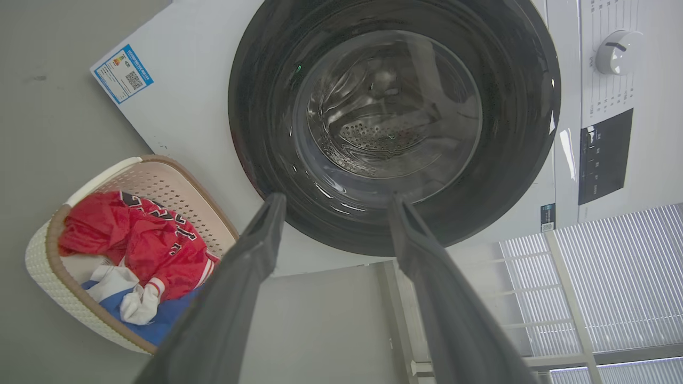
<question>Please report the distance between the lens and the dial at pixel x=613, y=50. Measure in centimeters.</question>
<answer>32.4</answer>
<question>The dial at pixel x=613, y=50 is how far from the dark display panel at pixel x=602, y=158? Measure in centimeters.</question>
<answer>18.1</answer>
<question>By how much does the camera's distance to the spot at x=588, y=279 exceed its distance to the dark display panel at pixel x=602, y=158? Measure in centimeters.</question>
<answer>104.3</answer>
